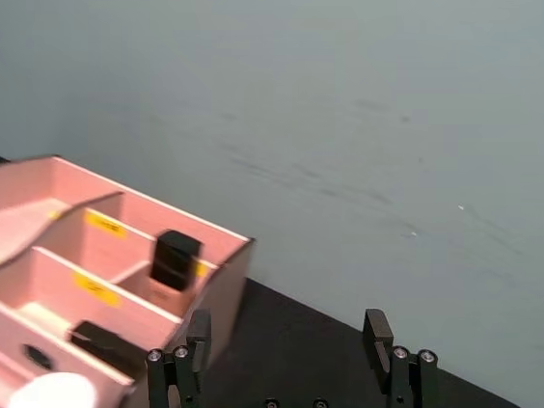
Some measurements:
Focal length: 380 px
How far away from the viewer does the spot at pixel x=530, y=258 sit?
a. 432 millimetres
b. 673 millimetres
a
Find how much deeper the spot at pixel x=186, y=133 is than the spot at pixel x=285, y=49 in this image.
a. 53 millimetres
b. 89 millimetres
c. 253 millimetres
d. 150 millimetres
b
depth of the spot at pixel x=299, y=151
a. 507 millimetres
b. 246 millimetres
a
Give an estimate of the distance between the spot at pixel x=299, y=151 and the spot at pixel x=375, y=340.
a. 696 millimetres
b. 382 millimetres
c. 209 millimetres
b
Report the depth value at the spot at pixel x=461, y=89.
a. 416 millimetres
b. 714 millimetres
a
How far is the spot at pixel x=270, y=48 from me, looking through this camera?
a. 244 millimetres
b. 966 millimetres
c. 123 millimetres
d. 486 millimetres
d
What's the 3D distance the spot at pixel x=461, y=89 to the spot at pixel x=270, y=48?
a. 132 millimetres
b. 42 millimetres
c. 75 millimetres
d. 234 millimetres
d
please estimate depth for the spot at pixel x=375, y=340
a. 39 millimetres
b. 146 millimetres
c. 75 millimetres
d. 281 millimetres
b
